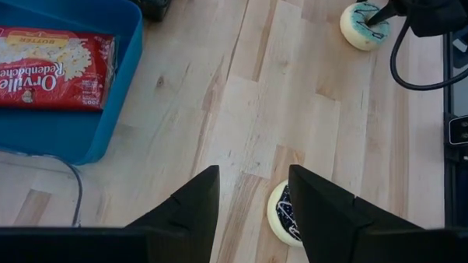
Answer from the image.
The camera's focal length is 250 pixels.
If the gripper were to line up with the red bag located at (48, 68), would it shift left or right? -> Left.
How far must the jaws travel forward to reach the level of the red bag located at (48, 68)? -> Around 0.19m forward.
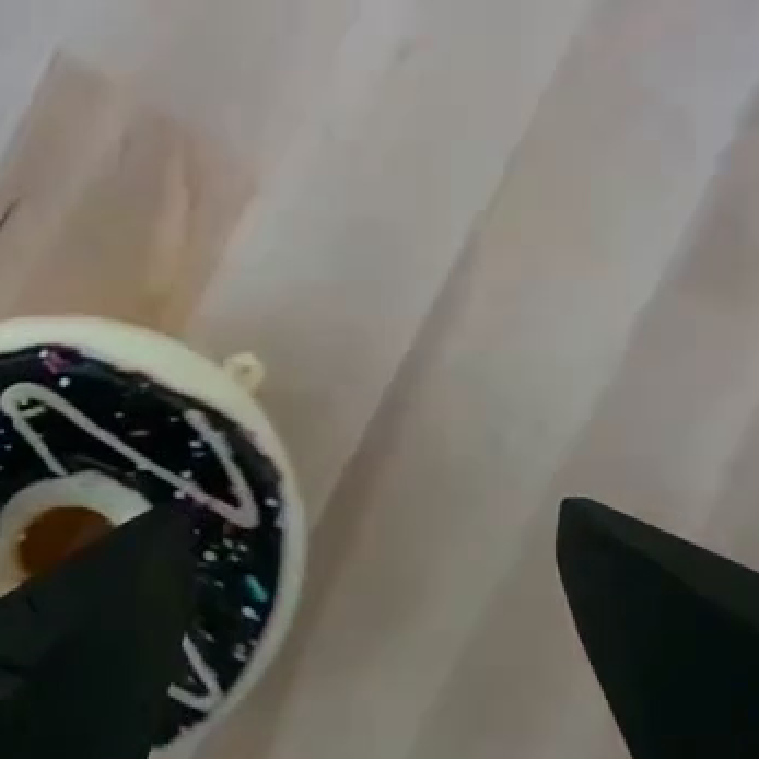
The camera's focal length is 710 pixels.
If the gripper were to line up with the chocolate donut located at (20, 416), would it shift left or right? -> Left.
